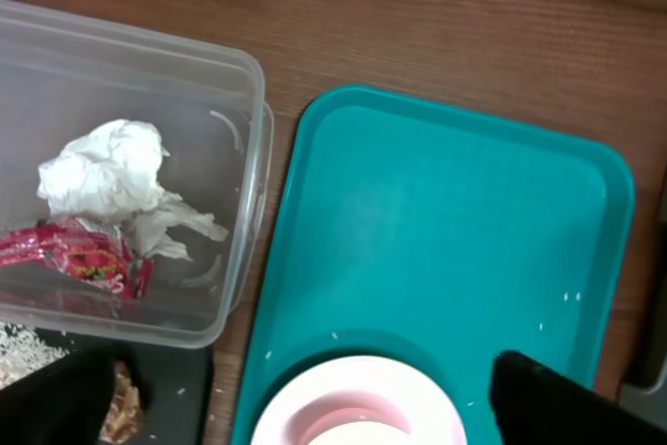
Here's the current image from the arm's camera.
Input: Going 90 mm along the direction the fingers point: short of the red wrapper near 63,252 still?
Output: Yes.
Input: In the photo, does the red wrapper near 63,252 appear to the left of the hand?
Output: Yes.
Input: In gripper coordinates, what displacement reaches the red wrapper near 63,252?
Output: Left by 175 mm, down by 76 mm and forward by 182 mm.
